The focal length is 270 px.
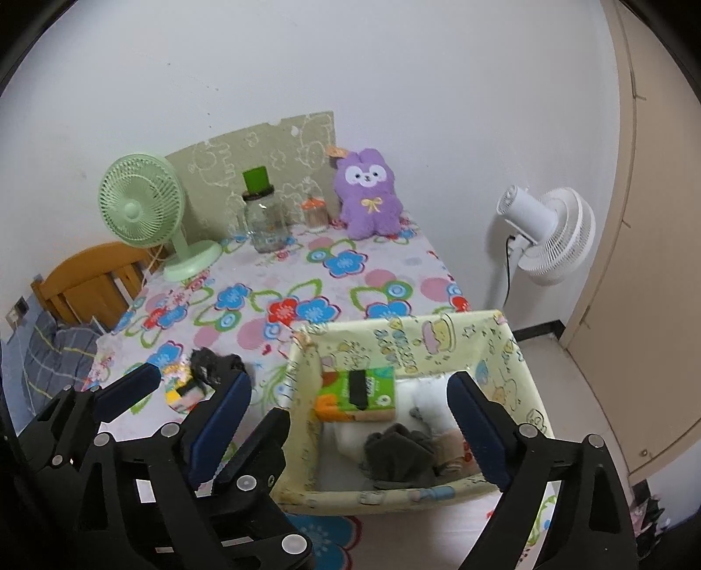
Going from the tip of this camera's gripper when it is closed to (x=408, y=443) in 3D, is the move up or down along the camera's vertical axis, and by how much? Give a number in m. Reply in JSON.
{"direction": "down", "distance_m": 0.072}

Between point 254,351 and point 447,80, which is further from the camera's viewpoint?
point 447,80

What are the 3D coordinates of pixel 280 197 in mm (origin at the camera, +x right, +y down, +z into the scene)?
(-175, -266, 646)

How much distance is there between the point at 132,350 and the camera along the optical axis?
38.2 cm

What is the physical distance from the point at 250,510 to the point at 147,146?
32.11 inches

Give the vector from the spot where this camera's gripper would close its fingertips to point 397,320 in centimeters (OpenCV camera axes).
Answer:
(4.2, -1.9, 10.6)

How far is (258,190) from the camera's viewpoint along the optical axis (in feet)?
1.648

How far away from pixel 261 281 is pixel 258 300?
0.059m

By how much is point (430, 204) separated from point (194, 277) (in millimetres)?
633

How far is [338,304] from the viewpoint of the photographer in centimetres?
41.8

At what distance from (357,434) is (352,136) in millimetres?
617

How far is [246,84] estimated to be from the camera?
44.6 centimetres

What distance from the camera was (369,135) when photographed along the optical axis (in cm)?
56.4

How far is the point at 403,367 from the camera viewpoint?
0.872 feet

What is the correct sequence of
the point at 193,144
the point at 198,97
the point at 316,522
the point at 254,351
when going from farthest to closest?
the point at 193,144
the point at 198,97
the point at 254,351
the point at 316,522

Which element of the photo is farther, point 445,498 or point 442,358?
point 442,358

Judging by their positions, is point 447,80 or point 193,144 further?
point 193,144

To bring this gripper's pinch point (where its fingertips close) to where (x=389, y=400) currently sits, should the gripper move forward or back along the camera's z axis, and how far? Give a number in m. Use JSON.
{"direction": "forward", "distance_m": 0.092}

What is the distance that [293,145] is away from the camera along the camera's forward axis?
0.566m

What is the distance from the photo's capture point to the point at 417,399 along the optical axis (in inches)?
9.32

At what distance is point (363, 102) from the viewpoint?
0.509 m

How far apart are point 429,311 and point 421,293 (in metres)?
0.042

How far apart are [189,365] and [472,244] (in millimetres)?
807

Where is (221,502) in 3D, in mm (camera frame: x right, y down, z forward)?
(-40, 64, 60)

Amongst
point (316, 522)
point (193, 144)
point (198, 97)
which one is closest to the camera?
point (316, 522)

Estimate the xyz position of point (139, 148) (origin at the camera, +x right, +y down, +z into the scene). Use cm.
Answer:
(-57.0, -41.3, 47.9)

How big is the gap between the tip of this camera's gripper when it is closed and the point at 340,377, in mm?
135
